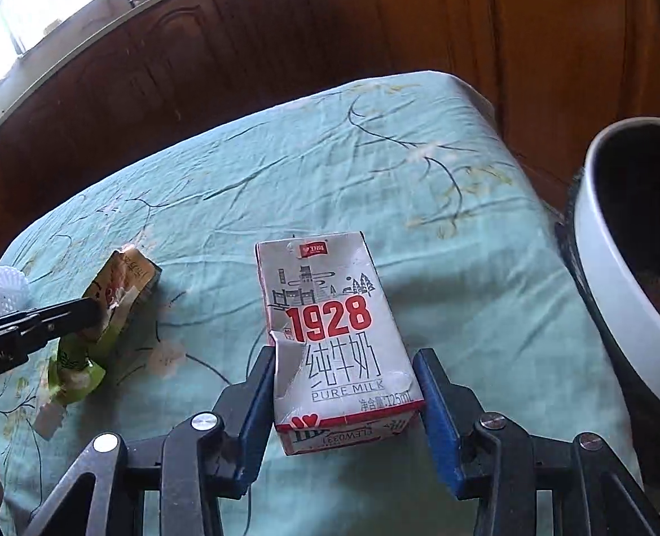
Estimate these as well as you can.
How far is the milk carton at <333, 330> from where the picture was taken?
11.0cm

Does the white-rimmed bin at <620, 308> appear closer to the camera than the teal cloth at <338, 161> in this picture? (Y/N)
Y

Which object, point <113, 60> or point <601, 354>, has more distance to the camera?
Point <113, 60>

Looking at this photo, what's the depth of point <610, 75>?
33.8cm

